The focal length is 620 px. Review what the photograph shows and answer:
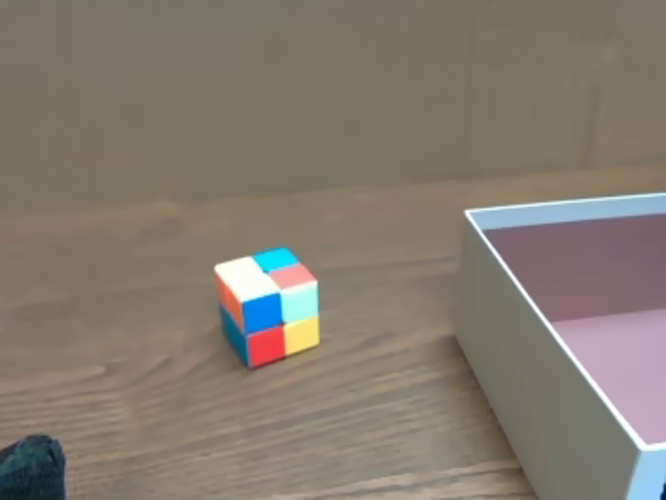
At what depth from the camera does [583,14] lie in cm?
57.6

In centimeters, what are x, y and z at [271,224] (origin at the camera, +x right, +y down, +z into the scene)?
(-5.4, -2.3, 55.5)

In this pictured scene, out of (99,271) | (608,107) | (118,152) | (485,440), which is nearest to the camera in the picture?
(485,440)

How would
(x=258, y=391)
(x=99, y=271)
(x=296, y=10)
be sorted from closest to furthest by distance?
(x=258, y=391) → (x=99, y=271) → (x=296, y=10)

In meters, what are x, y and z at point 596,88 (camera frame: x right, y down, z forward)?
(0.271, -0.166, 0.615)

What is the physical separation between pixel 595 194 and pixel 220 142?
1.211ft

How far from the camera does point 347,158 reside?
61.4 cm

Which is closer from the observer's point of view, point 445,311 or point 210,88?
point 445,311

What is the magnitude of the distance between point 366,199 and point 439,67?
144mm

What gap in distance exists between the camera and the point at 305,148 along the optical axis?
60.2cm

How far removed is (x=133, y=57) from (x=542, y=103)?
0.39m

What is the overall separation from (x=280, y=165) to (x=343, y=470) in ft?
1.18

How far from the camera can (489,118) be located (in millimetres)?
614

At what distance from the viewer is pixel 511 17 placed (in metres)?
0.57

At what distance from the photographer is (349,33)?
0.56 m

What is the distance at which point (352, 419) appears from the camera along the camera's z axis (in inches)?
13.51

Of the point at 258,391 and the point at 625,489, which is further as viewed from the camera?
the point at 258,391

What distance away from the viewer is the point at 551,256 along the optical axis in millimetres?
382

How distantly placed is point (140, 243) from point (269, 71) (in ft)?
0.63

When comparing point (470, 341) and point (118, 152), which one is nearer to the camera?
point (470, 341)

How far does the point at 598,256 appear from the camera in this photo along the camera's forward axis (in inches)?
15.30

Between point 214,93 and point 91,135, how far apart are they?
4.62 inches

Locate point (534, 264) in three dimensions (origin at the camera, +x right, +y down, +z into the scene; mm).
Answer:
(128, 9, 383)
